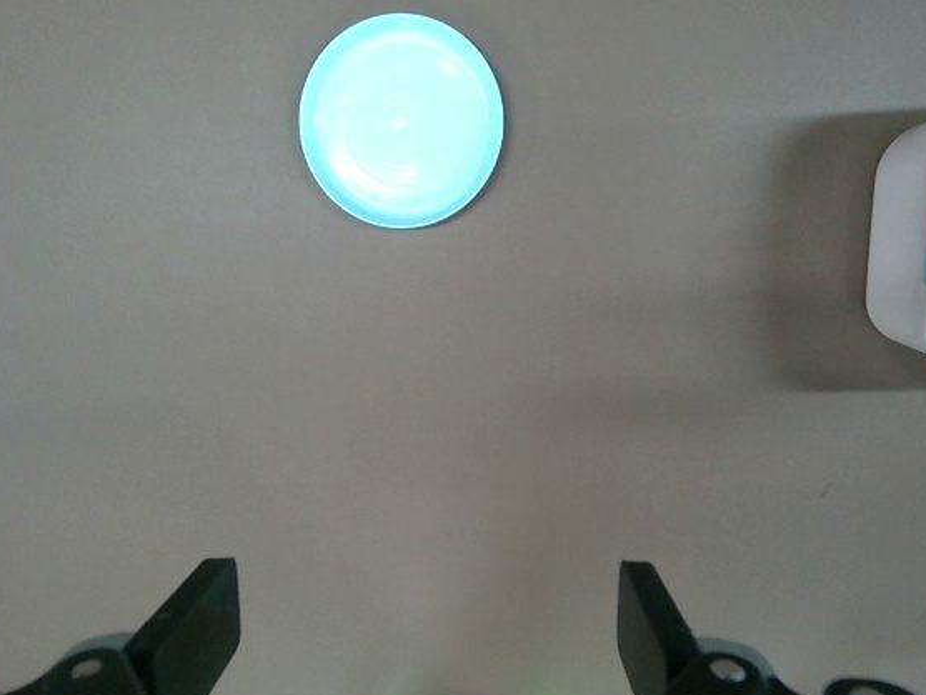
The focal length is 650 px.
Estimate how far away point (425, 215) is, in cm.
60.1
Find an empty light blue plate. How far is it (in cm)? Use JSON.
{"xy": [400, 120], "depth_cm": 59.0}
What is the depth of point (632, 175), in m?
0.60
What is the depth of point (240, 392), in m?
0.65
